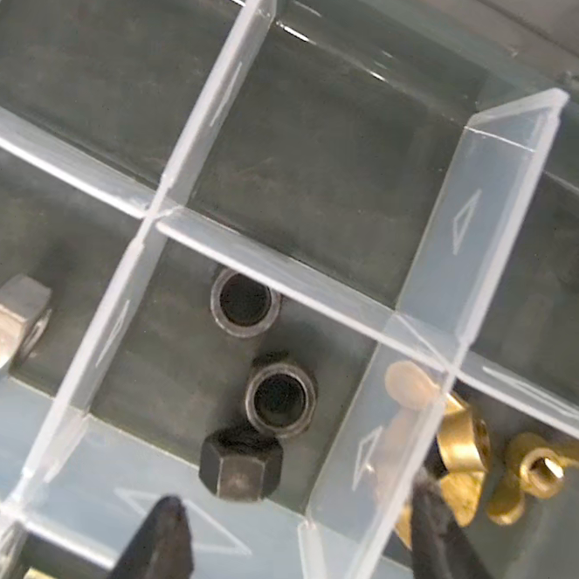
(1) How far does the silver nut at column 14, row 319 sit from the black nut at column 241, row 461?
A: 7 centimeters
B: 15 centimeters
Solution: A
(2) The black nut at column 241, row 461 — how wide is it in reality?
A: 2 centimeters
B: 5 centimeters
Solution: A
